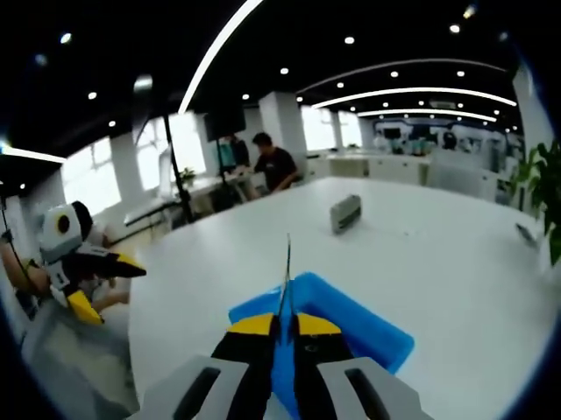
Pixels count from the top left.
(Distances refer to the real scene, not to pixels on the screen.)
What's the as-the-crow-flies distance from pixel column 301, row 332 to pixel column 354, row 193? 764 millimetres
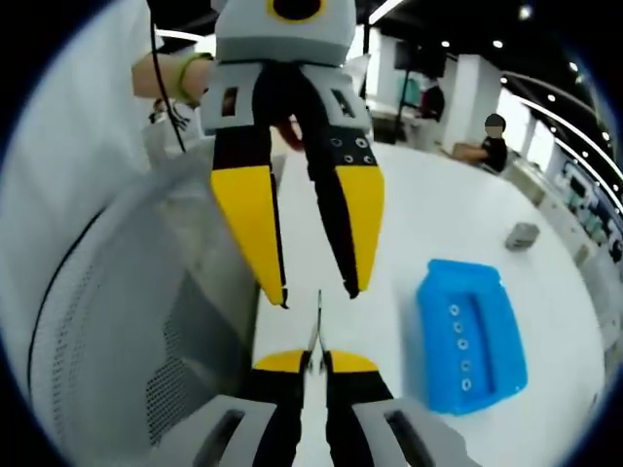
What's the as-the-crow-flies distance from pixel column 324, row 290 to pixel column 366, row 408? 186 millimetres
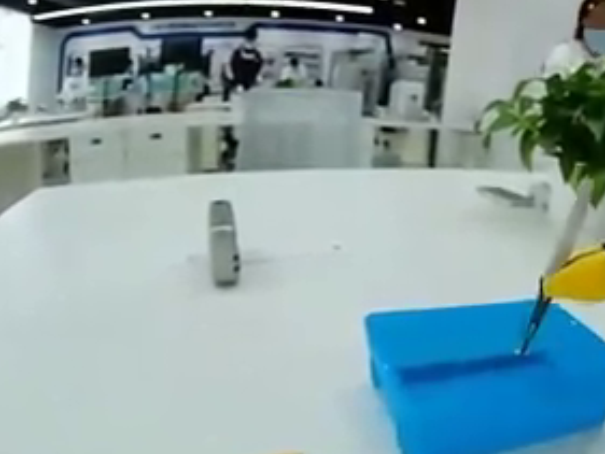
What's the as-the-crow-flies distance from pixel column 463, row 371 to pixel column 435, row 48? 5055 millimetres
